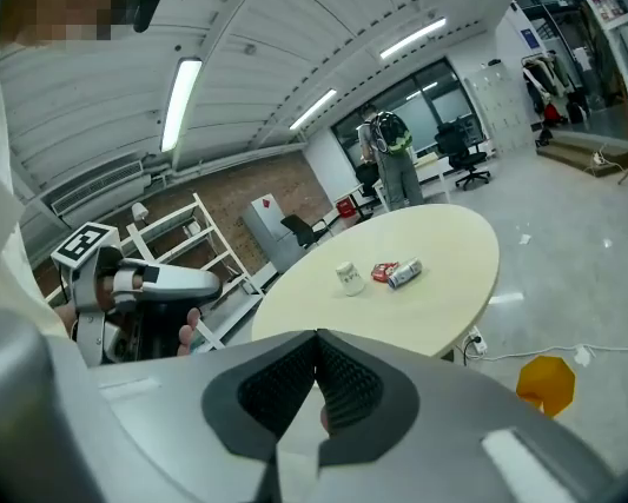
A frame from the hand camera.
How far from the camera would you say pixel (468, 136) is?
2.81 m

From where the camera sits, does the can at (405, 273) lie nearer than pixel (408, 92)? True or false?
True

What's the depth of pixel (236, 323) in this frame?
2.58 m

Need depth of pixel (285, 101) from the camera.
2.61 m

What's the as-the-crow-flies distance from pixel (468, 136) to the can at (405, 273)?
4.87 m

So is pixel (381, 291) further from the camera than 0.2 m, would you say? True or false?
True

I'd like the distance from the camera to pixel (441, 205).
0.68 m

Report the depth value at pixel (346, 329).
0.41 m

